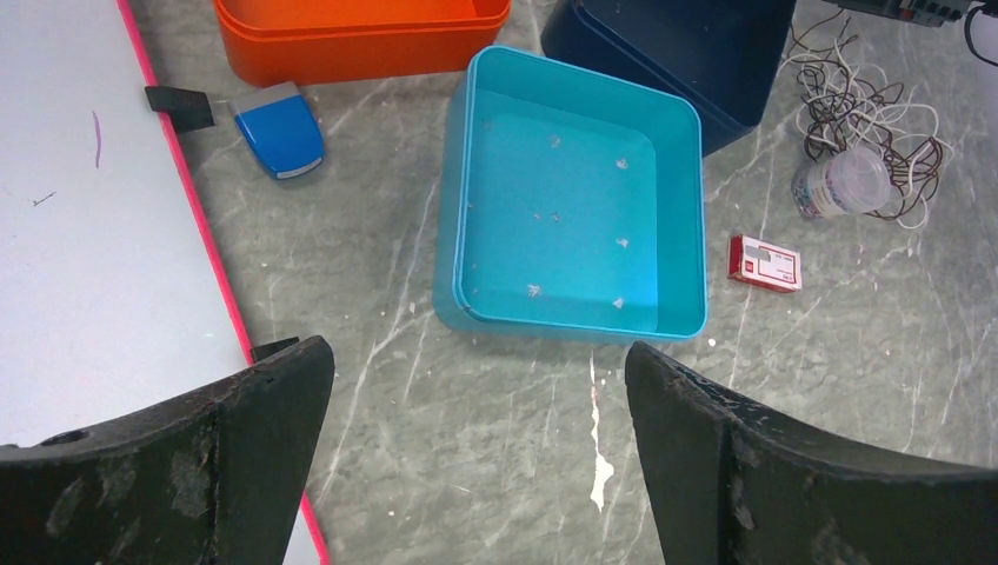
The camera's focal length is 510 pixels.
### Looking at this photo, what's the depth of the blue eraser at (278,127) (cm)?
Approximately 30.9 cm

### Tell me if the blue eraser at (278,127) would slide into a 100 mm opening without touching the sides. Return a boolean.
True

